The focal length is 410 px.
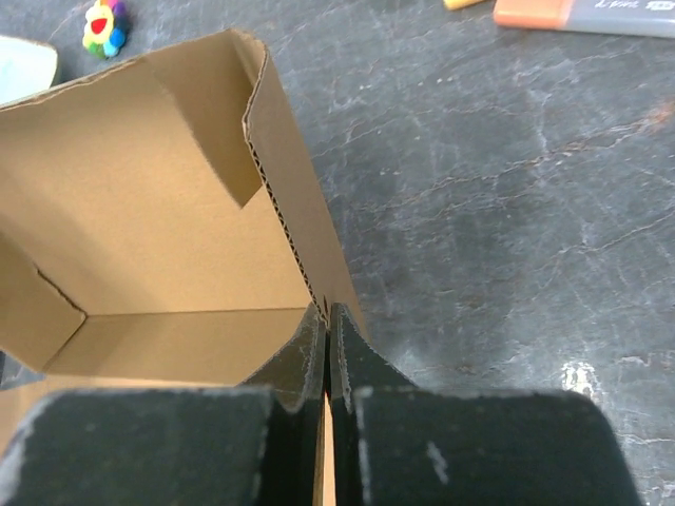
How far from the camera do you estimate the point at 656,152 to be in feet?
0.77

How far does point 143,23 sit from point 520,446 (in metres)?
0.55

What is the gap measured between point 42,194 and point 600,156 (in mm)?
351

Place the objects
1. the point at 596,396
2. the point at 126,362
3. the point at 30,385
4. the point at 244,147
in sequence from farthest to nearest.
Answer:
the point at 30,385, the point at 126,362, the point at 596,396, the point at 244,147

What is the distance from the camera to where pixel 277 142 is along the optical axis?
135 mm

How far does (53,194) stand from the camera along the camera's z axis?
26.4cm

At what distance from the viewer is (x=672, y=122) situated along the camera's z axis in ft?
0.76

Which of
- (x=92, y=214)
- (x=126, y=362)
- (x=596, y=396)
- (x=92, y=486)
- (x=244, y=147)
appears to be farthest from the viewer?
(x=126, y=362)

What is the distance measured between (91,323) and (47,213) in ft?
0.38

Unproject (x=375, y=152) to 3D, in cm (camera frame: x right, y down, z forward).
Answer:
(3.0, -7.6, 30.7)

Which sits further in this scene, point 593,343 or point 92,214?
point 92,214

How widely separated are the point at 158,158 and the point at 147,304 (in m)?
0.15

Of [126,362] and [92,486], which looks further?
[126,362]

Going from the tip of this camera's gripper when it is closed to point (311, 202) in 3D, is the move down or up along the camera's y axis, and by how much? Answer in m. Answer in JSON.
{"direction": "up", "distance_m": 0.040}

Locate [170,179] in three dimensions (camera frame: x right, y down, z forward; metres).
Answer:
(-0.093, -0.042, 0.231)

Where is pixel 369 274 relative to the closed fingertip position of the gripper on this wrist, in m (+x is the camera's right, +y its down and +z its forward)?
(0.026, -0.006, 0.145)

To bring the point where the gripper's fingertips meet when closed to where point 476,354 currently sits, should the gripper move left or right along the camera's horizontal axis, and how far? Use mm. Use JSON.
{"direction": "right", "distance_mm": 90}

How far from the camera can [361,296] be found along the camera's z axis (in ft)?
0.96

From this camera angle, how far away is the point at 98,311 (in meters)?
0.35

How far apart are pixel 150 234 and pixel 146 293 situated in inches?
2.75

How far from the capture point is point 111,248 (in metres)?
0.29

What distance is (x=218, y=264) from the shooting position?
0.27m

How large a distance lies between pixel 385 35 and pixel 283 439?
0.34 meters

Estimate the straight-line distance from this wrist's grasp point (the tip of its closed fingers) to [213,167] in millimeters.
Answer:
64

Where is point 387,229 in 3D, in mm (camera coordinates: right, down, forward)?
(37, -18, 294)

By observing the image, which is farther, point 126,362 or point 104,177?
point 126,362

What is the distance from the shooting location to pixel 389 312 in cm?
28.4
